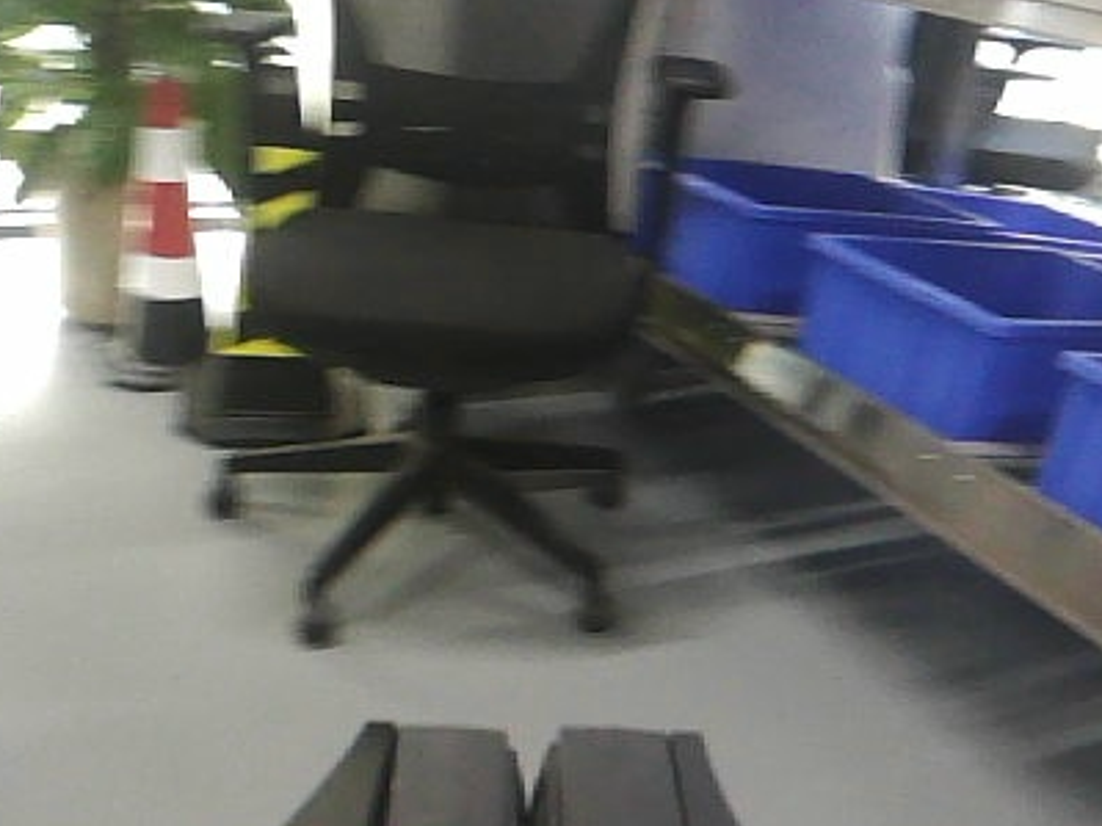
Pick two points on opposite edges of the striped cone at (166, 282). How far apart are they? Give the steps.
Actual size ≈ 50.6 cm
Opposite edges: (157, 387), (184, 90)
Apparent size = √((184 − 157)² + (387 − 90)²) = 298 px
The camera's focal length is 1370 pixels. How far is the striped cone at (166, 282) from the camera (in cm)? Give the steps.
Depth = focal length × actual size ÷ apparent size = 1370 × 50.6 ÷ 298 = 232.6 cm
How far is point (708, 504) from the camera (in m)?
2.242
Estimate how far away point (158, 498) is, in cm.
205.1
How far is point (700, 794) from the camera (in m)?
0.112
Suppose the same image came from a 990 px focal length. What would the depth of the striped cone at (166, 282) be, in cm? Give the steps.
Depth = focal length × actual size ÷ apparent size = 990 × 50.6 ÷ 298 = 168.1 cm
